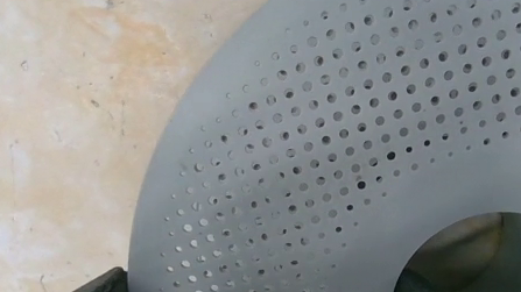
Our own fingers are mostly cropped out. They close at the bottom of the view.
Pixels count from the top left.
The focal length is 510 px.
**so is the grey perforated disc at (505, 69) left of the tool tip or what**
no

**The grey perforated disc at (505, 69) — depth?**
~4.6 inches

